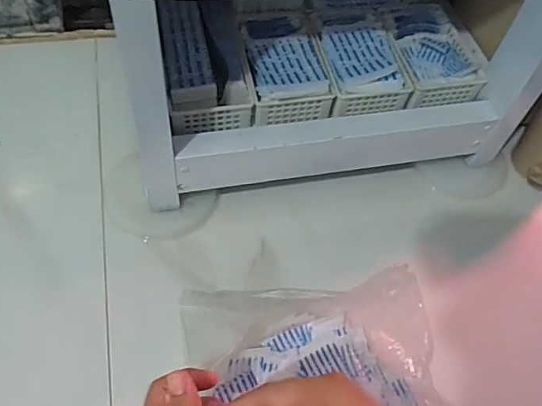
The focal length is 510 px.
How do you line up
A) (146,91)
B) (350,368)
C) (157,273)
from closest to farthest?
(146,91), (350,368), (157,273)

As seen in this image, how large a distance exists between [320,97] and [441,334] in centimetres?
23.9

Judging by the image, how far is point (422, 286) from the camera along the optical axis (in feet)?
1.534

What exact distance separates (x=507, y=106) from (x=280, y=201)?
23.0cm

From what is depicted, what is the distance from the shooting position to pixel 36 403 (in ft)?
1.270

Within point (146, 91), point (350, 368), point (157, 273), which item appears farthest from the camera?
point (157, 273)

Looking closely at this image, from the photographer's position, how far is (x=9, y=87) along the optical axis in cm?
56.5

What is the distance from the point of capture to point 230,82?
1.486ft

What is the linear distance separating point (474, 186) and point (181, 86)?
321mm

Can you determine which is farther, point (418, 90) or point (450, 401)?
point (418, 90)

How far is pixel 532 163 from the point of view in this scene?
1.737 feet

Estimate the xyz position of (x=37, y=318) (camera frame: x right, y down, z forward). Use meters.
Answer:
(-0.195, 0.097, 0.425)

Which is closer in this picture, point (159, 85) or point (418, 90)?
point (159, 85)

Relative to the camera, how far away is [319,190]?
1.694 ft

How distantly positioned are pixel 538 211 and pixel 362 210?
19.3cm

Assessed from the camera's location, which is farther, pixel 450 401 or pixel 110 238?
pixel 110 238

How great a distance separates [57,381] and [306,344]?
0.654 ft

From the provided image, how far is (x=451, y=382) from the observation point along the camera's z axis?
42.5cm

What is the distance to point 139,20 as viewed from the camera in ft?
1.042

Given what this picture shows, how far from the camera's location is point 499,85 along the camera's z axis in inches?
18.43

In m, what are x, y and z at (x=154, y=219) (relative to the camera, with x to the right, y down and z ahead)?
(-0.111, 0.016, 0.480)

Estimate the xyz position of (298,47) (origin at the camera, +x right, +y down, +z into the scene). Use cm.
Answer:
(2.6, -15.1, 48.9)
